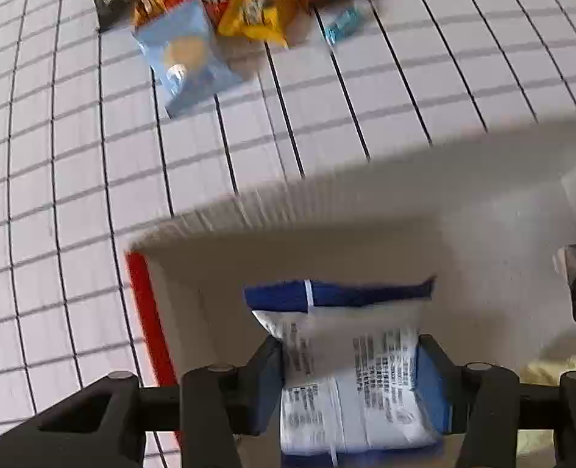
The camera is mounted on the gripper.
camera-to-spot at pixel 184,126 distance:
330 mm.
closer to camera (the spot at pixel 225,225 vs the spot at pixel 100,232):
The spot at pixel 225,225.
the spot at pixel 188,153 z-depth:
324 mm.
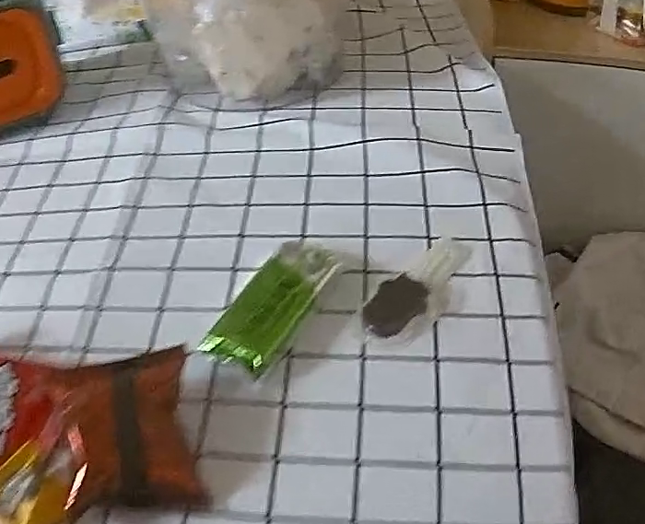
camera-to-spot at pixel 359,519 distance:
355 mm.
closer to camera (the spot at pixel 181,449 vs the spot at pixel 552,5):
The spot at pixel 181,449.
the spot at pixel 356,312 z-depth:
464 mm.
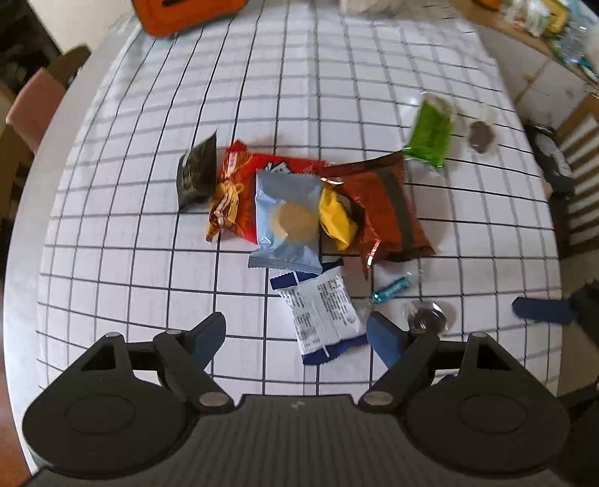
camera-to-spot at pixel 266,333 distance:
237 mm.
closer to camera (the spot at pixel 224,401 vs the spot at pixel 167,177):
The spot at pixel 224,401.
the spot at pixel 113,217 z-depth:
267 mm.
